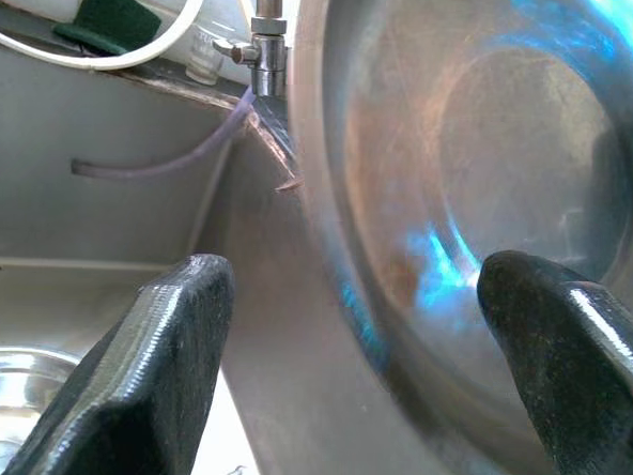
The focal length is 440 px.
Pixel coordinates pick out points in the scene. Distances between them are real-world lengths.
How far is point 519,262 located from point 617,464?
0.037 meters

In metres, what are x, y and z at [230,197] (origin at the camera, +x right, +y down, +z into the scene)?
(-0.091, -0.043, 0.453)

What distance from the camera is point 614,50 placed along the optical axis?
14.5 centimetres

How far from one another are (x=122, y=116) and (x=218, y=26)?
12.8 centimetres

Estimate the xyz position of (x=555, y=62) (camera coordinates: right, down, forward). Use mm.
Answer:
(83, -60, 144)

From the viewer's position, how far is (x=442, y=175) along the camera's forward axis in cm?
12.5

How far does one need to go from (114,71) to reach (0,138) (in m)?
0.113

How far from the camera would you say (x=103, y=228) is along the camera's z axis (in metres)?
0.460

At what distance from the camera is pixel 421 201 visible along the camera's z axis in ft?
0.395

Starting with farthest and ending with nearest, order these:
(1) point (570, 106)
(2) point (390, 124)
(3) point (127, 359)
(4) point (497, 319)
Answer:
(1) point (570, 106) > (2) point (390, 124) > (4) point (497, 319) > (3) point (127, 359)

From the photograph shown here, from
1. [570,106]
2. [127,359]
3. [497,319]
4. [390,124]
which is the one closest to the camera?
[127,359]

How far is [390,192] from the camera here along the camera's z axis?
115 millimetres

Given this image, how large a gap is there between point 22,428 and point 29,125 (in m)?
0.248

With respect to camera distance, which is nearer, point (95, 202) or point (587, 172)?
point (587, 172)

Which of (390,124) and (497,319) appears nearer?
(497,319)

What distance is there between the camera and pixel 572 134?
147mm

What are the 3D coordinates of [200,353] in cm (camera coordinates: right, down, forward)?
(-2.2, 2.2, 7.9)

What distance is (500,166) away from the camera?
0.134 meters

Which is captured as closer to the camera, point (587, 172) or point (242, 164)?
point (587, 172)

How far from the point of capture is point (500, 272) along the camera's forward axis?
8.9cm

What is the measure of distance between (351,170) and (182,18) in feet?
1.232

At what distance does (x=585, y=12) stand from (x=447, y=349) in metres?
0.122

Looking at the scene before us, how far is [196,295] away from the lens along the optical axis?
77mm
